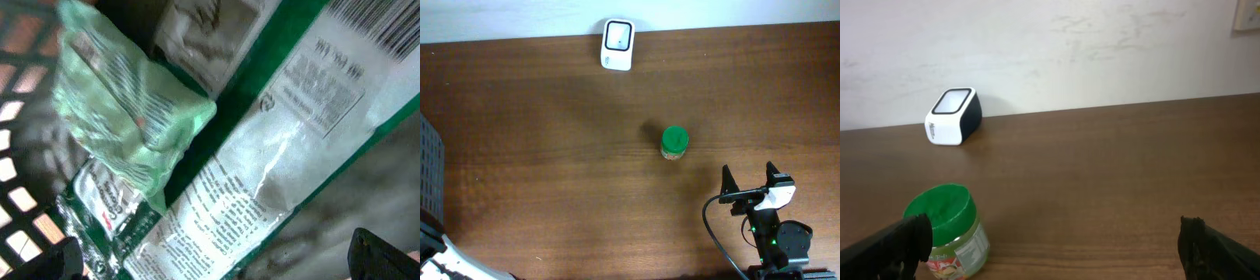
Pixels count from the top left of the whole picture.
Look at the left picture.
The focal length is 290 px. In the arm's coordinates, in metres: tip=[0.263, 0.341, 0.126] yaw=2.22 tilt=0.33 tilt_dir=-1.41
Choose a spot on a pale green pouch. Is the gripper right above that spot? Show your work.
Pale green pouch: pixel (124, 105)
Spot straight below the gripper: (241, 179)
Gap right in the image: about -0.072 m
Gap up in the image: about 0.034 m
Image right, in the arm's axes = (cos(yaw), sin(yaw)) = (cos(2.22), sin(2.22)) = (-0.605, 0.797)
Image up, in the arm's axes = (-sin(yaw), cos(yaw)) = (-0.797, -0.605)
Move = gap right * image right + gap up * image up = -0.072 * (-0.605, 0.797) + 0.034 * (-0.797, -0.605) = (0.016, -0.078) m
New position = tip + move = (0.263, 0.341) + (0.016, -0.078) = (0.279, 0.263) m
Length of the move = sqrt(0.016^2 + (-0.078)^2) = 0.080 m
Lined up (within 0.02 m)? 0.080 >= 0.02, so no
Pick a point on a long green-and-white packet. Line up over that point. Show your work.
Long green-and-white packet: pixel (279, 149)
Spot straight below the gripper: (241, 179)
Gap right in the image: about 0.018 m
Gap up in the image: about 0.019 m
Image right, in the arm's axes = (cos(yaw), sin(yaw)) = (cos(2.22), sin(2.22)) = (-0.605, 0.797)
Image up, in the arm's axes = (-sin(yaw), cos(yaw)) = (-0.797, -0.605)
Move = gap right * image right + gap up * image up = 0.018 * (-0.605, 0.797) + 0.019 * (-0.797, -0.605) = (-0.026, 0.003) m
New position = tip + move = (0.263, 0.341) + (-0.026, 0.003) = (0.237, 0.344) m
Length of the move = sqrt((-0.026)^2 + 0.003^2) = 0.026 m
Lined up before the move (within 0.02 m)? 0.026 >= 0.02, so no
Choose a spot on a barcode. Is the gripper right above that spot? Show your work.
Barcode: pixel (404, 22)
Spot straight below the gripper: (241, 179)
Gap right in the image: about 0.061 m
Gap up in the image: about 0.075 m
Image right, in the arm's axes = (cos(yaw), sin(yaw)) = (cos(2.22), sin(2.22)) = (-0.605, 0.797)
Image up, in the arm's axes = (-sin(yaw), cos(yaw)) = (-0.797, -0.605)
Move = gap right * image right + gap up * image up = 0.061 * (-0.605, 0.797) + 0.075 * (-0.797, -0.605) = (-0.097, 0.003) m
New position = tip + move = (0.263, 0.341) + (-0.097, 0.003) = (0.166, 0.344) m
Length of the move = sqrt((-0.097)^2 + 0.003^2) = 0.097 m
Lined up (within 0.02 m)? 0.097 >= 0.02, so no
